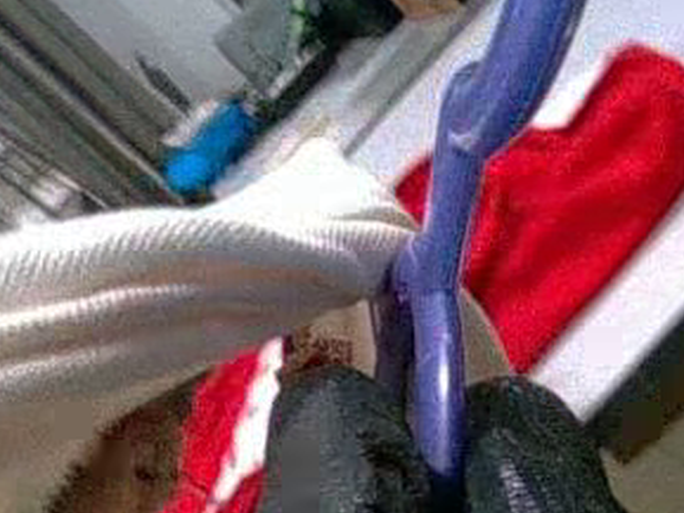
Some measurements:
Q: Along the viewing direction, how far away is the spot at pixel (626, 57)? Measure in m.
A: about 0.536 meters
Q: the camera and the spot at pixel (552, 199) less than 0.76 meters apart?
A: yes
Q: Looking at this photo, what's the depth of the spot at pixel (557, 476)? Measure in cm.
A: about 7.0 centimeters
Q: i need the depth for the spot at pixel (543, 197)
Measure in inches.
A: about 19.6 inches
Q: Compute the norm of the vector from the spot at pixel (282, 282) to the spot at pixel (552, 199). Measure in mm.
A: about 409 millimeters
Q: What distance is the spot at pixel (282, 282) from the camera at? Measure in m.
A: about 0.094 meters
